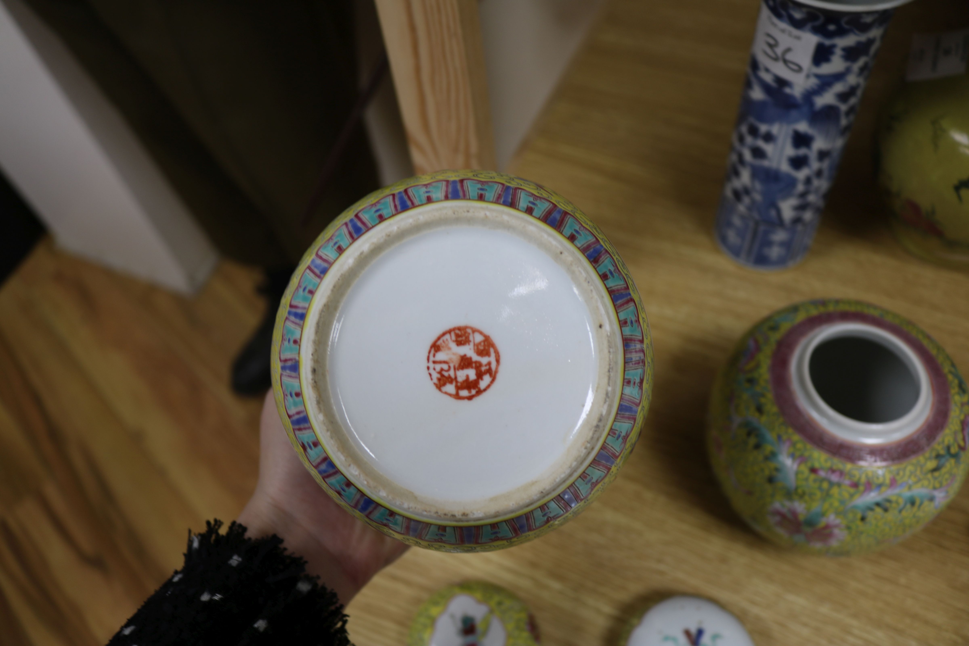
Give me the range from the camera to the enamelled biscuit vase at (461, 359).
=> about 37.5 centimeters
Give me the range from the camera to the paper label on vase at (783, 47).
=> about 43.2 centimeters
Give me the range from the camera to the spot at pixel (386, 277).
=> about 38.4 centimeters
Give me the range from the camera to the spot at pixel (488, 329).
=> about 37.7 centimeters
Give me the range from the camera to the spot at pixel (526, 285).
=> about 38.2 centimeters
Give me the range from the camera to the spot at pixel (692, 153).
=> about 59.4 centimeters
